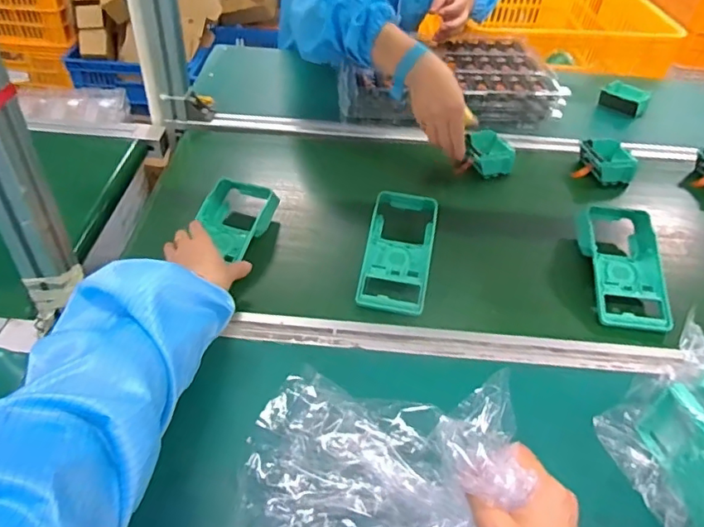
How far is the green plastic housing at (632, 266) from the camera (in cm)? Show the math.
Endpoints: (611, 207), (637, 330)
Actual size ≈ 15.7 cm
Size in the image = sqrt((637 - 611)^2 + (330 - 207)^2) = 126 px
Focal length ≈ 540 px
Distance = focal length * actual size / size in the image = 540 * 15.7 / 126 = 67.3 cm
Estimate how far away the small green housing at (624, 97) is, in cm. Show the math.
Endpoints: (600, 90), (647, 107)
Actual size ≈ 9.2 cm
Size in the image = sqrt((647 - 600)^2 + (107 - 90)^2) = 50 px
Distance = focal length * actual size / size in the image = 540 * 9.2 / 50 = 99.4 cm
